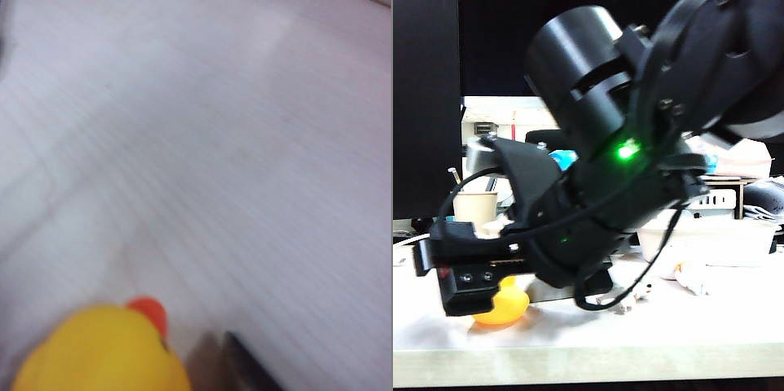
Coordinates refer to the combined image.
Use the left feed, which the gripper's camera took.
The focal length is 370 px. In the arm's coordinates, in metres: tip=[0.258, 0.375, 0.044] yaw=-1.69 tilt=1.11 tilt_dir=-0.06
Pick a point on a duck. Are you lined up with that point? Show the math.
Duck: pixel (109, 346)
Going straight down, the gripper lands at: (106, 339)
Offset right in the image: about 0.005 m
Offset up in the image: about -0.004 m
Image right, in the arm's axes = (cos(yaw), sin(yaw)) = (cos(-1.69), sin(-1.69)) = (-0.119, -0.993)
Image up, in the arm's axes = (-sin(yaw), cos(yaw)) = (0.993, -0.119)
Move = offset right * image right + offset up * image up = 0.005 * (-0.119, -0.993) + (-0.004) * (0.993, -0.119) = (-0.005, -0.004) m
Goal = tip + move = (0.258, 0.375) + (-0.005, -0.004) = (0.253, 0.371) m
Length of the move = sqrt((-0.005)^2 + (-0.004)^2) = 0.006 m
Lined up (within 0.02 m)? 0.006 < 0.02, so yes
